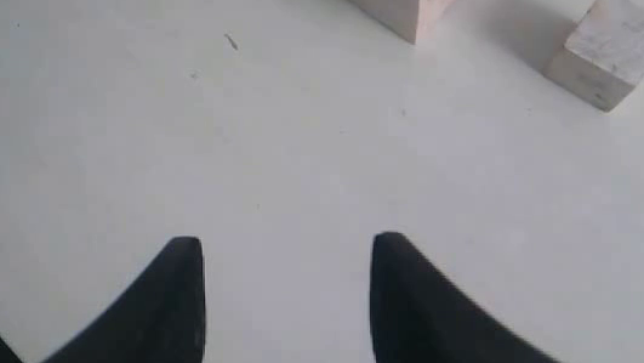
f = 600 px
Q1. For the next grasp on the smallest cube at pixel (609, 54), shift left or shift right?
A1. right

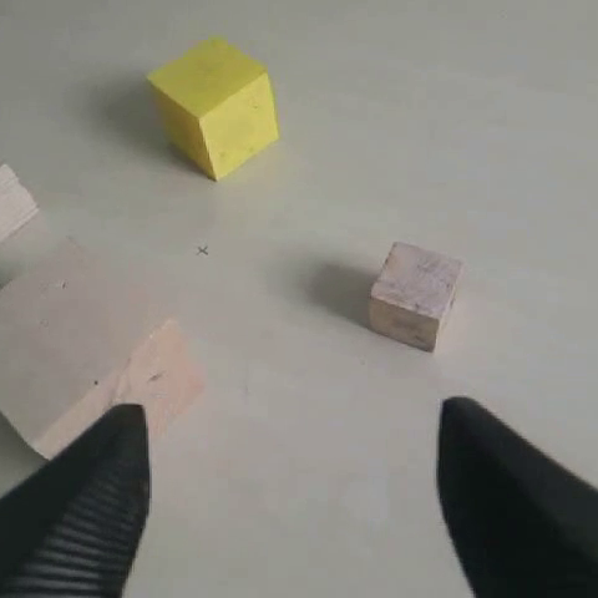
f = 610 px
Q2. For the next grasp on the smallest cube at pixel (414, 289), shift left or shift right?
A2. right

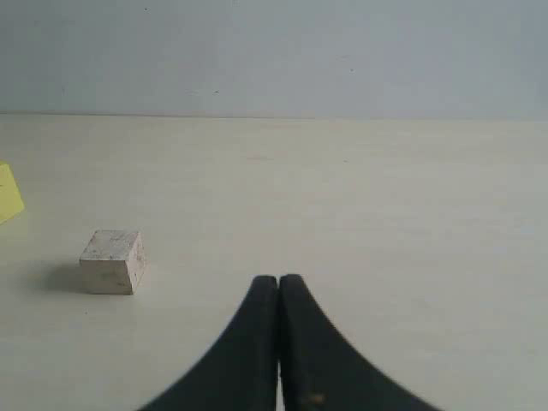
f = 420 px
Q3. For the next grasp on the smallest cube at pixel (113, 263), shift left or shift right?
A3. left

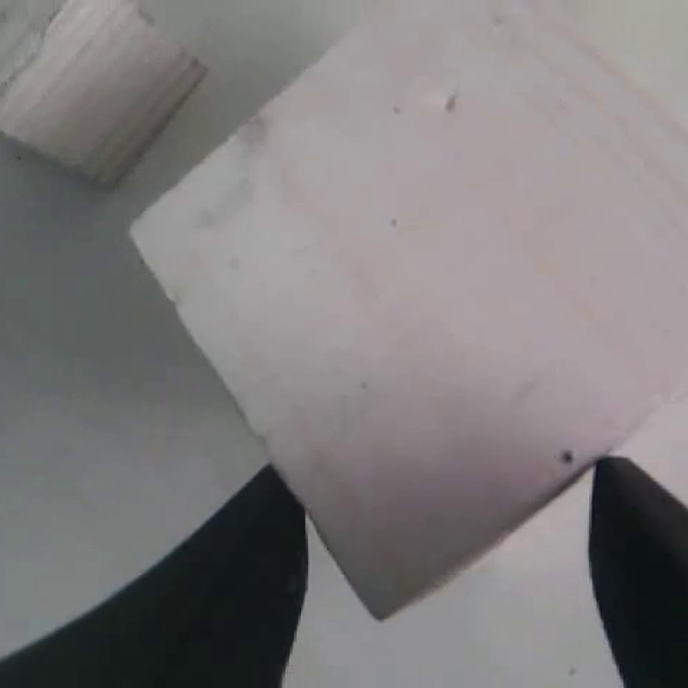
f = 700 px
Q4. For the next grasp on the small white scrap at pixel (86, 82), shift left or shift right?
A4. left

